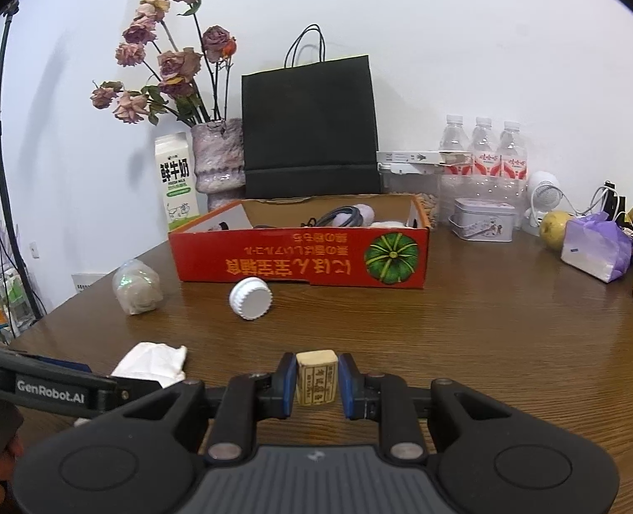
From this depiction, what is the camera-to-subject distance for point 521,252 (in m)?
0.424

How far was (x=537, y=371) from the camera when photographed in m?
0.184

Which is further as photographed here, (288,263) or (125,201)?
(125,201)

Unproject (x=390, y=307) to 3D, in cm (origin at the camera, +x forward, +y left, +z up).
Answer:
(30.1, -7.4, -5.0)

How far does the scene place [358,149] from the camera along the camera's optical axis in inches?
20.09

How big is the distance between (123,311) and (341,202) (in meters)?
0.390

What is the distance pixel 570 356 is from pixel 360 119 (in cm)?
45.8

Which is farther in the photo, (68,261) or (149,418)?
(68,261)

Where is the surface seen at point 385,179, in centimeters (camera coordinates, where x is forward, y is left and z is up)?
(53.3, -12.1, 14.0)

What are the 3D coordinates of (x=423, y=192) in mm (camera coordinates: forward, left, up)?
(524, -190, 117)

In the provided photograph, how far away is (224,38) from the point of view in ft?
1.404

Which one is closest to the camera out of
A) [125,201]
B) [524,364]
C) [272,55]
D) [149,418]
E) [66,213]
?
[149,418]

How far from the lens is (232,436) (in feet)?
0.189

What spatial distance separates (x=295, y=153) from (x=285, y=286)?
29.0cm

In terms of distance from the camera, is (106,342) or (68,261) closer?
(106,342)

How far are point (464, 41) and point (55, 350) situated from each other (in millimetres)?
858

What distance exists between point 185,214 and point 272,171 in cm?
20.6

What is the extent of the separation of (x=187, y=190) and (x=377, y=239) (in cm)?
44.4

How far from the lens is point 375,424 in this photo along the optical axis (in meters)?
0.167

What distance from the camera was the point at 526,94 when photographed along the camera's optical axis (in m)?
0.476

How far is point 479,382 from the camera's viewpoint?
0.187m

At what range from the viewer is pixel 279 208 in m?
0.573

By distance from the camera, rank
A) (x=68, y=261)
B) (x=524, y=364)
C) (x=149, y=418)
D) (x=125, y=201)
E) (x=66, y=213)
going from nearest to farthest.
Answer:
(x=149, y=418)
(x=524, y=364)
(x=125, y=201)
(x=66, y=213)
(x=68, y=261)
